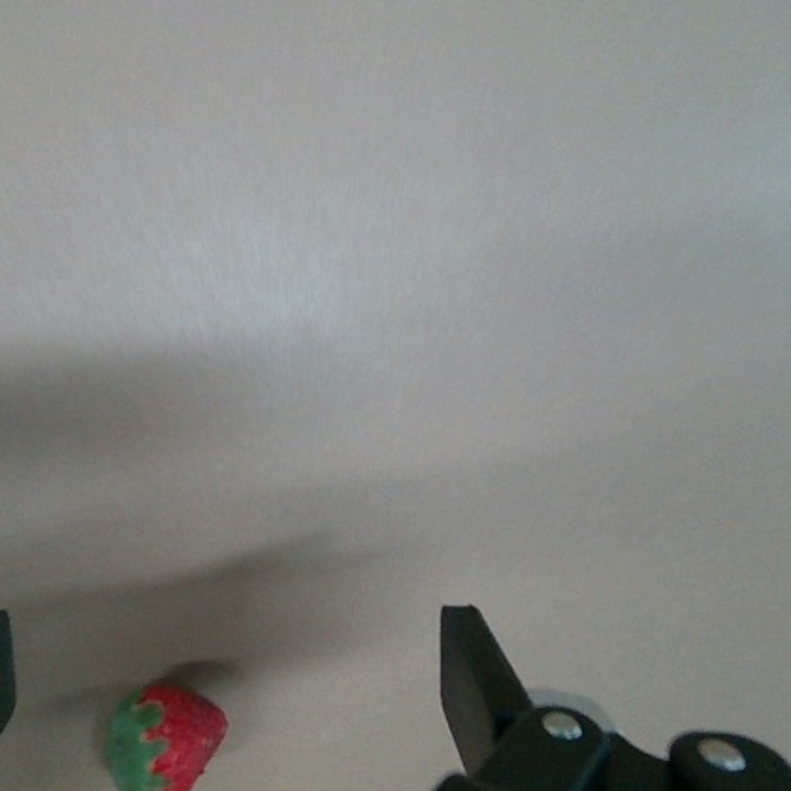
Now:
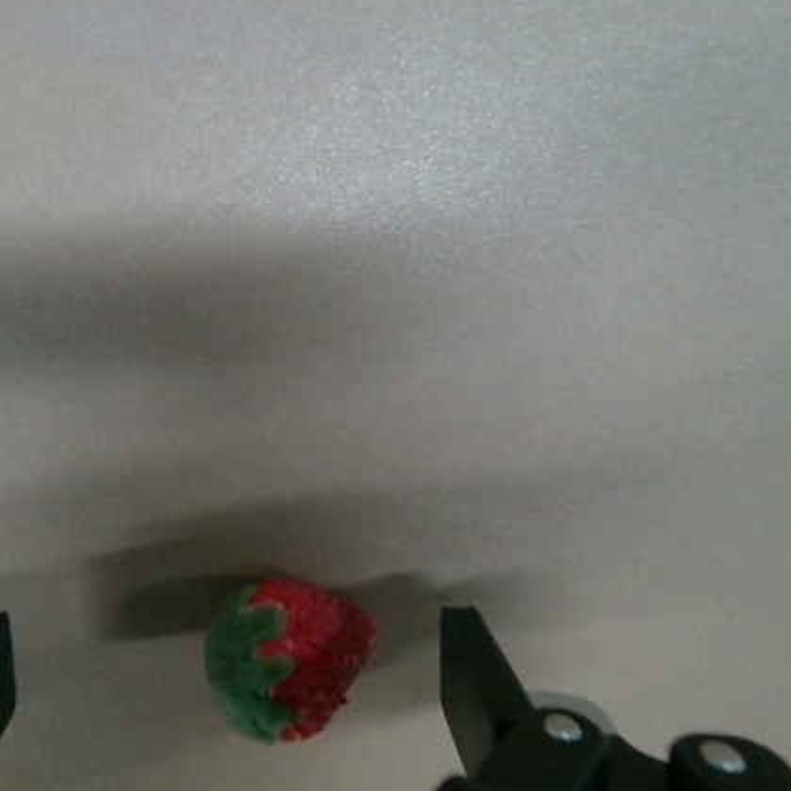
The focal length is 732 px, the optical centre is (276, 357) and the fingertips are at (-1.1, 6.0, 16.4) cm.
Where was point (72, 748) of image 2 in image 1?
out of view
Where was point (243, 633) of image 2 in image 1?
[134, 723]
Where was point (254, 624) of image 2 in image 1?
[141, 717]
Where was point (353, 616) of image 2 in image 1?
[210, 712]
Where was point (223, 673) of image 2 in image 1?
[118, 755]
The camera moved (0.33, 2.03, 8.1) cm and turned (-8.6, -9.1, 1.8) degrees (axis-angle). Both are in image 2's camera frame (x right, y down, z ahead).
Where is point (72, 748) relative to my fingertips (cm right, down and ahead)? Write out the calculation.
Same point in image 1: out of view, so can't triangulate
Depth by eye ≈ 16.9 cm
Right of the camera ≈ -4.8 cm
Down from the camera ≈ 9.2 cm
Offset = (right, down, depth) − fingertips = (-4.8, 9.2, 16.9) − (-1.1, 6.0, 16.4) = (-3.7, 3.2, 0.5) cm
Is that point where the fingertips would close? no
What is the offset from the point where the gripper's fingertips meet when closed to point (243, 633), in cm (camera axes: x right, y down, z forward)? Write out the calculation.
Same point in image 1: (134, 723)
Lens distortion: too large to triangulate
Depth by eye ≈ 14.4 cm
Right of the camera = (x − centre x) × depth / focal length = (243 − 276) × 14.4 / 732 = -0.6 cm
Down from the camera = (y − centre y) × depth / focal length = (633 − 357) × 14.4 / 732 = 5.4 cm
Offset = (right, down, depth) − fingertips = (-0.6, 5.4, 14.4) − (-1.1, 6.0, 16.4) = (0.5, -0.6, -2.0) cm
Is that point where the fingertips would close? yes
